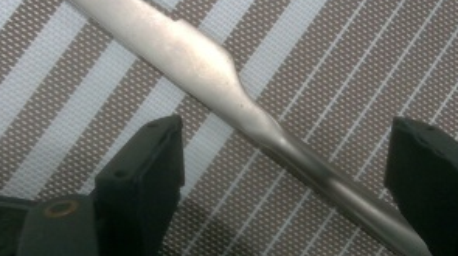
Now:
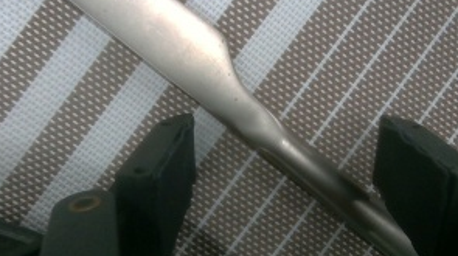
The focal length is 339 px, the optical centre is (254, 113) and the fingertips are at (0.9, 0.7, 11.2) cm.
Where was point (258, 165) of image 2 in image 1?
[261, 160]
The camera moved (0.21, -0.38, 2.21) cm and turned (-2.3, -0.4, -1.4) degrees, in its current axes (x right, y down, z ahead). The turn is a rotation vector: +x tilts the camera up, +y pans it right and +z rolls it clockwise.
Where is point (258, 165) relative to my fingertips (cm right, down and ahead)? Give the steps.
In image 1: (261, 160)
Lens distortion: small
With the camera's turn undone = (261, 160) rotated by (2.3, 0.4, 1.4) degrees = (262, 146)
Parallax in y = 146 − 165 = -19 px
Pixels from centre = 146 − 113 = 33 px
Depth = (focal length × move down − pixels from centre × move ahead) / parallax = (339 × (-0.38) − 33 × 2.21) / (-19) = (-128.82 − 72.93) / (-19) = -201.75 / (-19) = 10.6 cm
Right of the camera = (x − centre x) × depth / focal length = (258 − 254) × 10.6 / 339 = 0.1 cm
Down from the camera = (y − centre y) × depth / focal length = (165 − 113) × 10.6 / 339 = 1.6 cm
From the fingertips = (right, down, depth) − fingertips = (0.1, 1.6, 10.6) − (0.9, 0.7, 11.2) = (-0.8, 0.9, -0.6) cm
Between the fingers? yes
